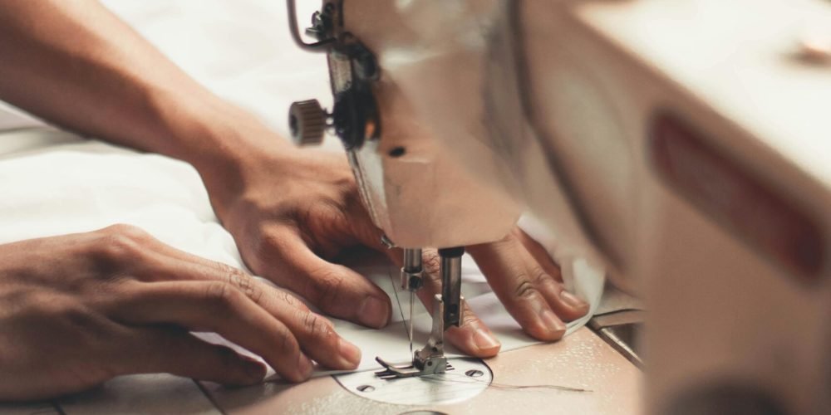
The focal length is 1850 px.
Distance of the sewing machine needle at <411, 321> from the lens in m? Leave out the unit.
0.709
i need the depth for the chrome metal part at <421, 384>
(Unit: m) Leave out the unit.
0.695
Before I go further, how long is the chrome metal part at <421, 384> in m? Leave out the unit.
0.055
